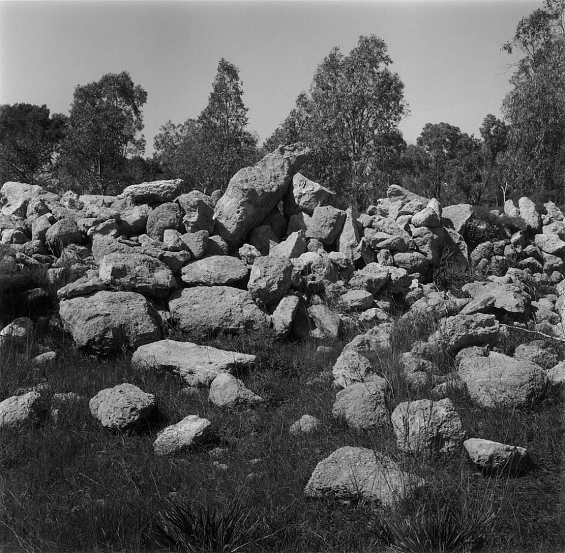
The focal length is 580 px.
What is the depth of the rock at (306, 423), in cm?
555.9
